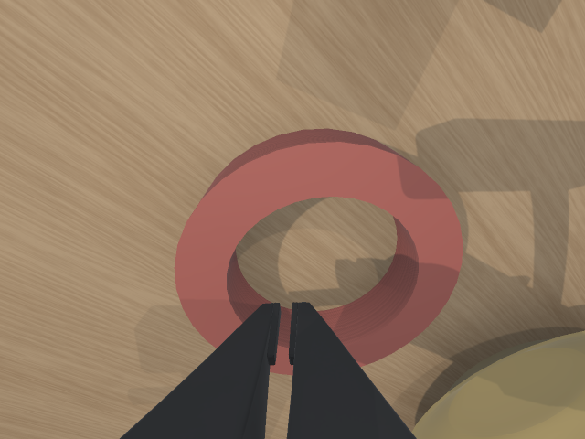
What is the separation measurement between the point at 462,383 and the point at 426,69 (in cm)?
15.9

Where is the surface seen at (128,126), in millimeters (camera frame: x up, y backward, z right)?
(33, -104, -57)

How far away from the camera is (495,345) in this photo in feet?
0.551

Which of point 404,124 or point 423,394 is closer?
point 404,124

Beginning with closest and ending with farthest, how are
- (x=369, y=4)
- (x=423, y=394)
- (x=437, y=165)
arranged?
(x=369, y=4)
(x=437, y=165)
(x=423, y=394)

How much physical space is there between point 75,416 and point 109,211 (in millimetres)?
146

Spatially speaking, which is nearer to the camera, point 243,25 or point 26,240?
point 243,25

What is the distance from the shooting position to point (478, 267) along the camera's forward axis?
138 millimetres

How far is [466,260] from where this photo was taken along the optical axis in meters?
0.136

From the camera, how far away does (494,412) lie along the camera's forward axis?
197 mm

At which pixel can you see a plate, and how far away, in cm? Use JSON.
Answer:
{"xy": [563, 388], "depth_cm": 18.8}

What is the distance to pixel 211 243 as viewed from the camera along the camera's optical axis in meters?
0.099

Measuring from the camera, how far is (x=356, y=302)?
0.144 meters

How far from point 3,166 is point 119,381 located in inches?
4.88

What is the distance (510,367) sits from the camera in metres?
0.173

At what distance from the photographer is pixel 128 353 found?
0.157 meters

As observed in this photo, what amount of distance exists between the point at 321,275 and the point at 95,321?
11.2 cm

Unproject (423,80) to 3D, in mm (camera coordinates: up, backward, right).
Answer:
(51, -98, 49)
